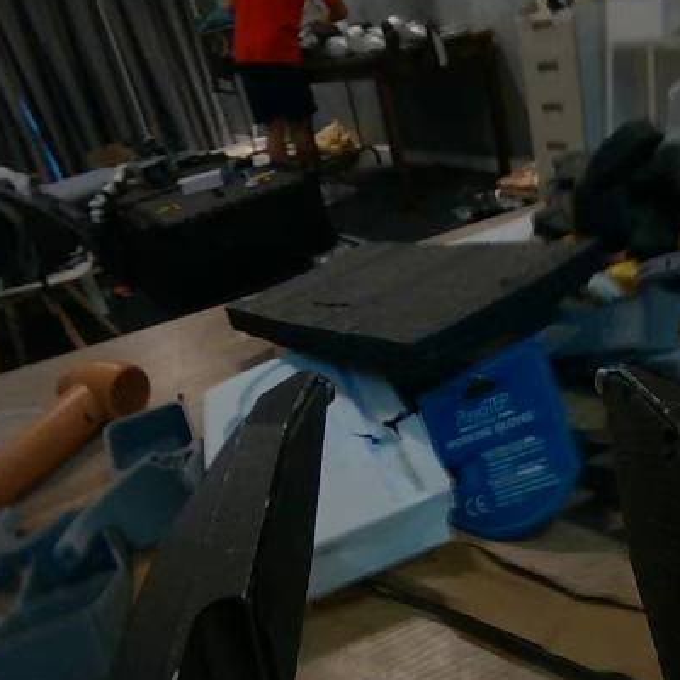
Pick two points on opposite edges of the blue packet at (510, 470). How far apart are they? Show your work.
Real span ≈ 8.7 cm
Edges: (479, 362), (529, 533)
Span in the image = √((529 − 479)² + (533 − 362)²) = 178 px
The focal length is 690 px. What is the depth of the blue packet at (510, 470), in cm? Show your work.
Distance from the camera = focal length × real span / span in the image = 690 × 8.7 / 178 = 33.7 cm
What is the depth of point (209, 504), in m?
0.075
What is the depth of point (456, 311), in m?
0.397
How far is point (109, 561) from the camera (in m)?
0.351
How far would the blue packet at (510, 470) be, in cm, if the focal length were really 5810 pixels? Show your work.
Distance from the camera = focal length × real span / span in the image = 5810 × 8.7 / 178 = 284.0 cm
